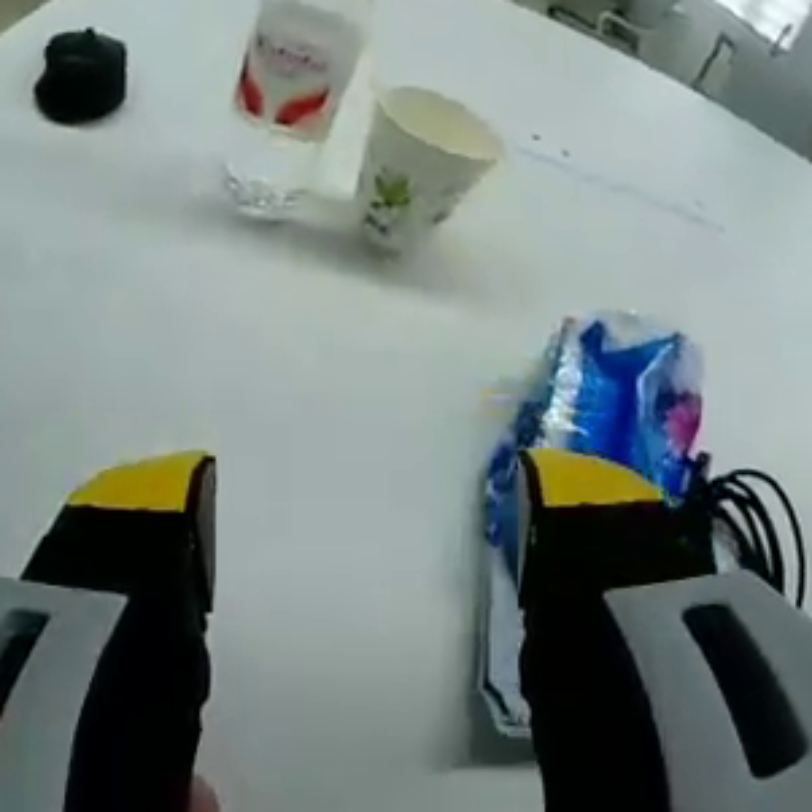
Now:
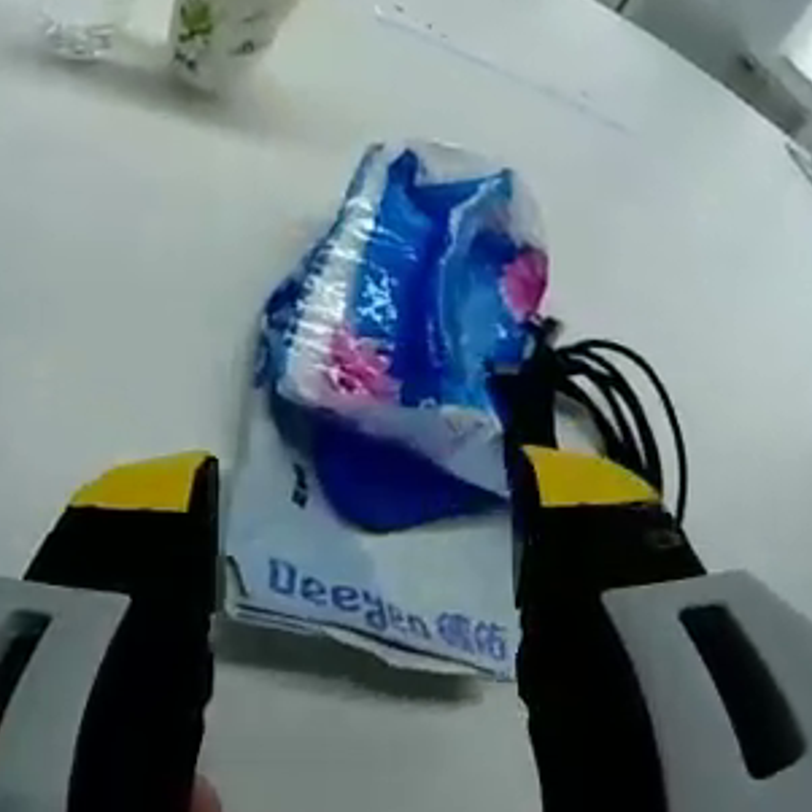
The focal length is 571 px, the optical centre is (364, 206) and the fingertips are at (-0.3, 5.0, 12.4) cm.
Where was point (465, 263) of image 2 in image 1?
[649, 420]
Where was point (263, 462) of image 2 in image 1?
[501, 605]
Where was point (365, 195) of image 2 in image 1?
[567, 369]
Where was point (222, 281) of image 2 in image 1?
[433, 447]
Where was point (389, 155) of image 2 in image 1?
[581, 326]
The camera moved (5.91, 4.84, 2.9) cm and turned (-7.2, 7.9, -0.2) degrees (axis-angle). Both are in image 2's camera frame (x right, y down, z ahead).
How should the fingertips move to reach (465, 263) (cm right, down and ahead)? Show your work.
Same point in image 1: (649, 420)
Lens distortion: too large to triangulate
Depth by eye: about 23.2 cm
Right of the camera = (x - centre x) * depth / focal length = (465 - 364) * 23.2 / 571 = 4.1 cm
Down from the camera = (y - centre y) * depth / focal length = (263 - 206) * 23.2 / 571 = 2.3 cm
From the fingertips = (right, down, depth) - fingertips = (4.1, 2.3, 23.2) - (-0.3, 5.0, 12.4) = (4.4, -2.7, 10.8) cm
Would the fingertips close on that exact spot? no
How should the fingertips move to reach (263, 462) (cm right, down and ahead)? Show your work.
Same point in image 1: (501, 605)
Lens distortion: too large to triangulate
Depth by eye: about 16.8 cm
Right of the camera: about -3.3 cm
Down from the camera: about 8.2 cm
From the fingertips = (right, down, depth) - fingertips = (-3.3, 8.2, 16.8) - (-0.3, 5.0, 12.4) = (-3.0, 3.2, 4.4) cm
Would the fingertips close on that exact spot? no
